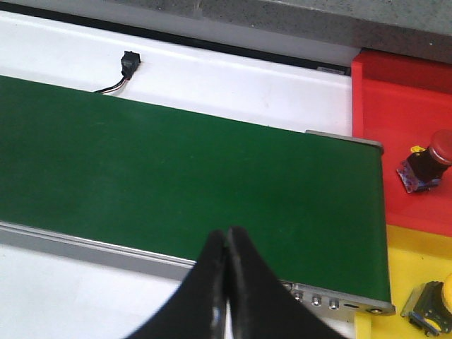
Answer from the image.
Moving the yellow plastic tray at (x=419, y=254) which way, left or right, would make it more off-centre in the picture?
right
If the robot shifts sideways to the camera's right, does it go toward or away from the red button at (x=441, y=139)?
toward
